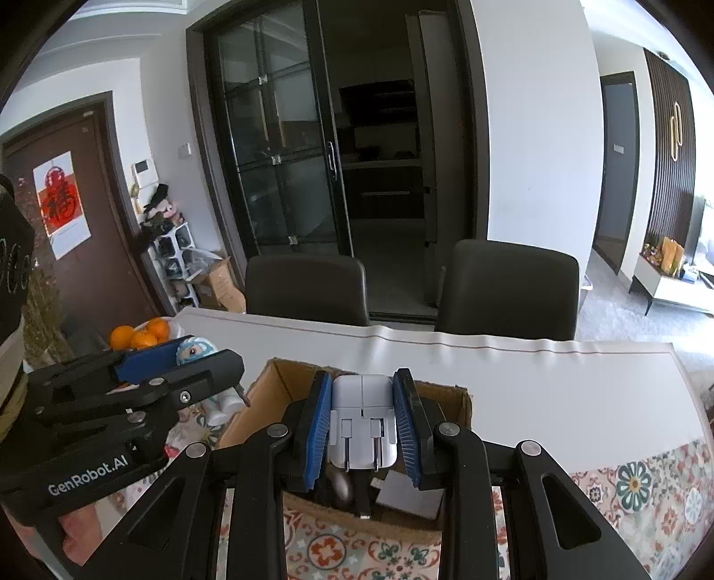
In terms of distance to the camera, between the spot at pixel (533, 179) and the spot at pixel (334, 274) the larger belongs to the spot at pixel (533, 179).
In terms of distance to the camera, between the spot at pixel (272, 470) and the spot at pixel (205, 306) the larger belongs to the spot at pixel (205, 306).
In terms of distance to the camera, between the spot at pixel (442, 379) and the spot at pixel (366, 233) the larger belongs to the spot at pixel (366, 233).
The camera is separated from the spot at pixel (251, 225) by 163.2 centimetres.
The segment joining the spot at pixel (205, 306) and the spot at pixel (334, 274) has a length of 156.7 centimetres.
